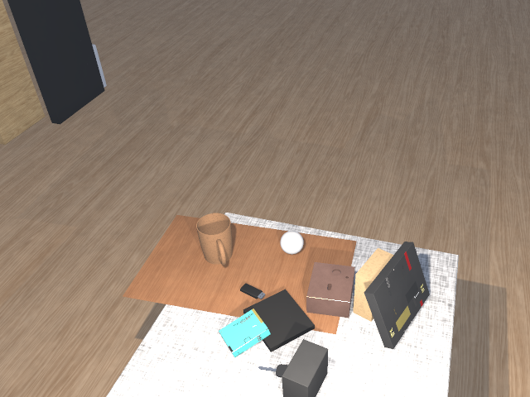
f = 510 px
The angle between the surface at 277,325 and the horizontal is 0°.
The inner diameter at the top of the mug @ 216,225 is 6.7 cm.
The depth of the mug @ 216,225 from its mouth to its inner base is 8.1 cm.
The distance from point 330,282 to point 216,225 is 28.8 cm.
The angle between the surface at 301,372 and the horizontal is 0°.
